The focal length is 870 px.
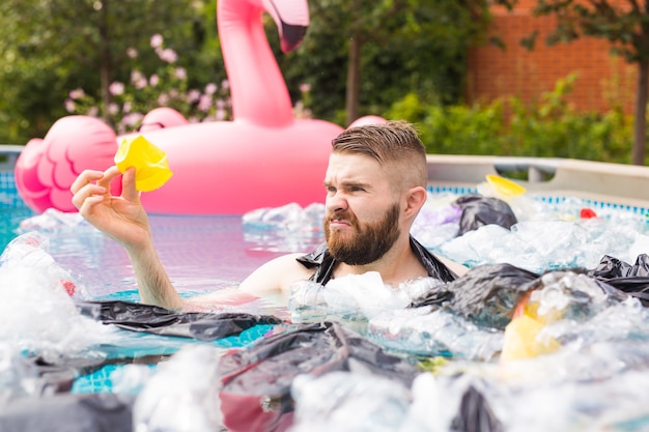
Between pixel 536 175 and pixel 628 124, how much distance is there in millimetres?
4218

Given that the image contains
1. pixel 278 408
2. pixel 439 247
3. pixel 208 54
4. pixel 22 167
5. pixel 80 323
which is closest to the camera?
pixel 278 408

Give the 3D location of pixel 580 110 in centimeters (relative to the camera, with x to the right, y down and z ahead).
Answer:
(338, -140, 1158)

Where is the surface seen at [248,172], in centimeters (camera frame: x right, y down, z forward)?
(-49, -28, 562)

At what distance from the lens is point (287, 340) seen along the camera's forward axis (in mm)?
2002

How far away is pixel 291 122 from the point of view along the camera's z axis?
19.5ft

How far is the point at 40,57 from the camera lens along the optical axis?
1023 cm

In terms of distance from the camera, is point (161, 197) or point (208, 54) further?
point (208, 54)

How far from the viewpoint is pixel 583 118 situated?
9.42m

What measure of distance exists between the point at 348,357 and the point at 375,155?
3.24 feet

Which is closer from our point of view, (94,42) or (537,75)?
(94,42)

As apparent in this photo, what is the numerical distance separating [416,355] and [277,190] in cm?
367

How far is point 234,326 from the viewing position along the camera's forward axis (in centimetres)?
228

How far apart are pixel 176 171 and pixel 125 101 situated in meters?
4.59

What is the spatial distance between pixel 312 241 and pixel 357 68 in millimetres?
4383

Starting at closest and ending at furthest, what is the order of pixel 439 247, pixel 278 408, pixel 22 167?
pixel 278 408
pixel 439 247
pixel 22 167

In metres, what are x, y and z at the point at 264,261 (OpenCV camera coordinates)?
(-0.29, 0.22, 4.29)

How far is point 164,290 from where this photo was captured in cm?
255

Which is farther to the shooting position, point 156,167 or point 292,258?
point 292,258

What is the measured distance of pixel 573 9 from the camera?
7562 mm

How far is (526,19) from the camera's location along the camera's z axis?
11.6 meters

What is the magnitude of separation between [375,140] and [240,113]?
10.9 feet

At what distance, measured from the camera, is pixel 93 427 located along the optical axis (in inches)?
60.0
